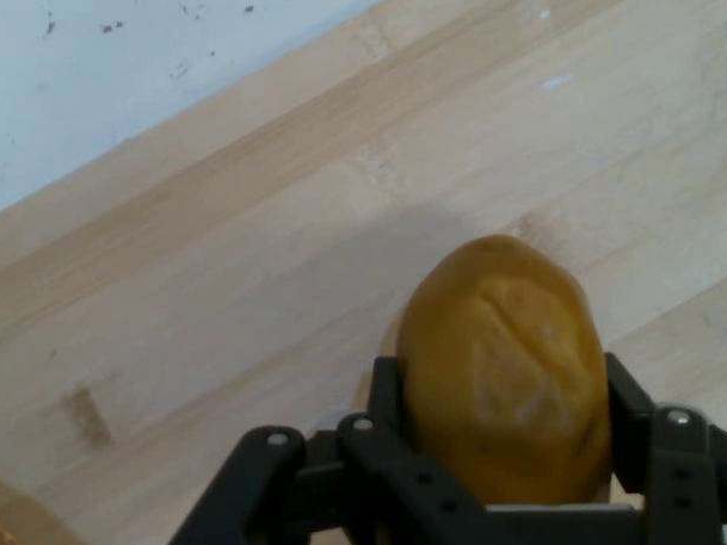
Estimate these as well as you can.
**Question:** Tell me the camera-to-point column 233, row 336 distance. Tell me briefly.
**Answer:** Estimated at 24.1 centimeters.

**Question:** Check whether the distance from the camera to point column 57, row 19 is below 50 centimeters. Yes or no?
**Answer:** Yes.

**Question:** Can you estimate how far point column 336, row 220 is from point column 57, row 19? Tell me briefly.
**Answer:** It's about 14.5 centimeters.

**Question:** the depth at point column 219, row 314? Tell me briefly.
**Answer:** Around 24.3 centimeters.

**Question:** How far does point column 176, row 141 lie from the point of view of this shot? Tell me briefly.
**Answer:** Roughly 26.0 centimeters.

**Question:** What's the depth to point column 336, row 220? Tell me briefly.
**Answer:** The depth is 24.8 centimeters.

